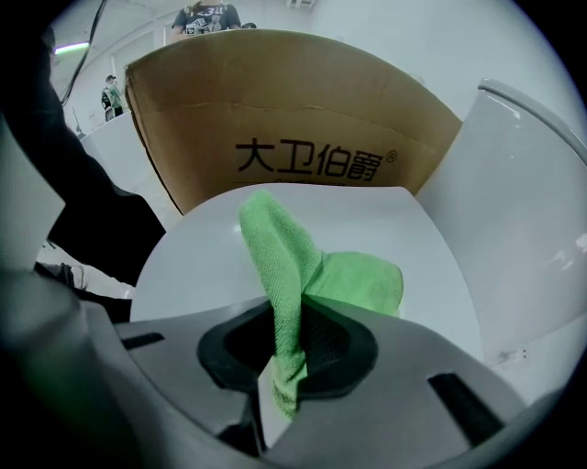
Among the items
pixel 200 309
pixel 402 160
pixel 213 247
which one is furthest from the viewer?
pixel 402 160

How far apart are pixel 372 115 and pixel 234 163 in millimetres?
302

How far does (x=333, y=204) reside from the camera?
20.1 centimetres

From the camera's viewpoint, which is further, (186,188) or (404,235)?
(186,188)

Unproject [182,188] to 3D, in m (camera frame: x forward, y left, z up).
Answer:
(0.292, 0.286, 0.109)

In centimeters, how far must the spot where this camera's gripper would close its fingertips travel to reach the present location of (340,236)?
10.3

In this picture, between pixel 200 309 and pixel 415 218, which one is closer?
pixel 200 309

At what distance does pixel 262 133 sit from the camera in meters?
0.229

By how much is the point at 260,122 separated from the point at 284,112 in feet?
0.154

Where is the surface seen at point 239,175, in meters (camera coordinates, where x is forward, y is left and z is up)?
(0.293, 0.122, 0.126)

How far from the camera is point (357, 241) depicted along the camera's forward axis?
168 mm

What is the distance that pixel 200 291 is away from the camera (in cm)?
12.2

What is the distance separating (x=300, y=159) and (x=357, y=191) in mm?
141

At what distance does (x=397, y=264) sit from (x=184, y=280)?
25.0cm

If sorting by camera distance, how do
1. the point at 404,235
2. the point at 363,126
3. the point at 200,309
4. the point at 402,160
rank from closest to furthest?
1. the point at 200,309
2. the point at 404,235
3. the point at 363,126
4. the point at 402,160

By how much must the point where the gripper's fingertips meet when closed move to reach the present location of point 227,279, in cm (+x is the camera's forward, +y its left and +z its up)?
(2.7, 6.2, 0.1)

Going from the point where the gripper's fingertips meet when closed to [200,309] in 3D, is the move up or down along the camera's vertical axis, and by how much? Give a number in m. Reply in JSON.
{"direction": "down", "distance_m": 0.027}

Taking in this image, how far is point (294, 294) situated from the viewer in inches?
3.77

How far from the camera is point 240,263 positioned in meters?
0.144

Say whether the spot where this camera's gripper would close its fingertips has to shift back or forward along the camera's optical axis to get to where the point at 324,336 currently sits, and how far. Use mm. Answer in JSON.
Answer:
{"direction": "back", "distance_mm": 35}

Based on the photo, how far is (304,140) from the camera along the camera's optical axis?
24.9 centimetres

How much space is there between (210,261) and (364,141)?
0.354 m

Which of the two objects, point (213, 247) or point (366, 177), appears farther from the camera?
point (366, 177)

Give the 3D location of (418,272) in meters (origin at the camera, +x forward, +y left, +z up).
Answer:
(0.137, -0.160, -0.054)

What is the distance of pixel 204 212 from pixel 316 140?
0.244 m

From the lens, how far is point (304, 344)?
0.092 metres

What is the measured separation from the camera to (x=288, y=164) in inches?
11.28
